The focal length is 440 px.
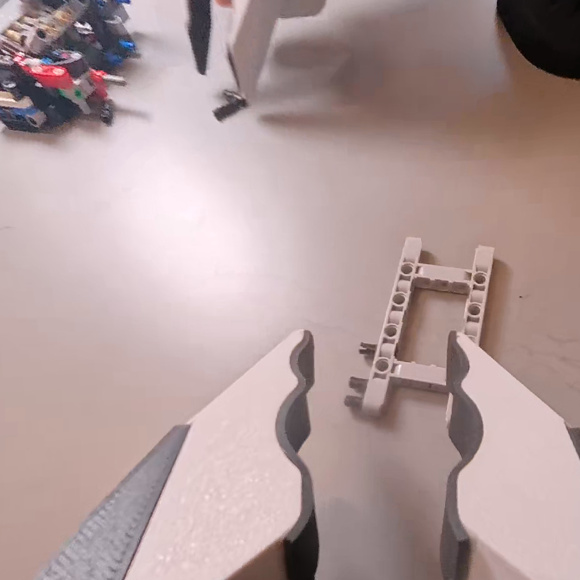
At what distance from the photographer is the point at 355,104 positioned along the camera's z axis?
0.926 feet

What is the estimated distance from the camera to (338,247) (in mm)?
222

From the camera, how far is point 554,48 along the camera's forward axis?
248 millimetres

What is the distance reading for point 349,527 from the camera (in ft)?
0.472

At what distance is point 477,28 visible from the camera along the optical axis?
29.6 centimetres

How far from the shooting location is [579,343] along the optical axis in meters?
0.158

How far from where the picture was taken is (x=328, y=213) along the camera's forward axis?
237mm

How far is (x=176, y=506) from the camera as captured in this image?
0.075 metres

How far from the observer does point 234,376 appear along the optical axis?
0.195 metres
